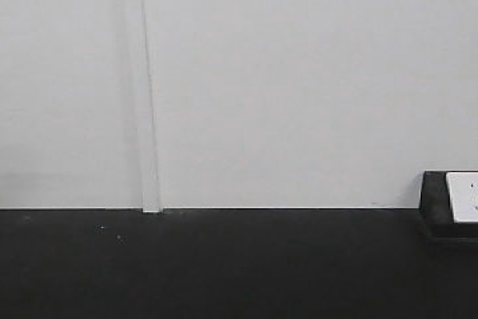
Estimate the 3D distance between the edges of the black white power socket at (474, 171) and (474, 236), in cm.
10.4
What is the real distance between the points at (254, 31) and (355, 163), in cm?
26.1
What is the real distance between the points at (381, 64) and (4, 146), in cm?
59.7
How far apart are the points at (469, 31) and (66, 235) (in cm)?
67.8
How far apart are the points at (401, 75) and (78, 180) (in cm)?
53.0
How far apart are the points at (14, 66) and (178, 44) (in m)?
0.250
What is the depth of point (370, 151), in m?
1.027
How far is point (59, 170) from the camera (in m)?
1.044
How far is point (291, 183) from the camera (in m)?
1.049
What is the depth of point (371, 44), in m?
0.955
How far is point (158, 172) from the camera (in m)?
1.039
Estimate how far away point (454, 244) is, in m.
0.970
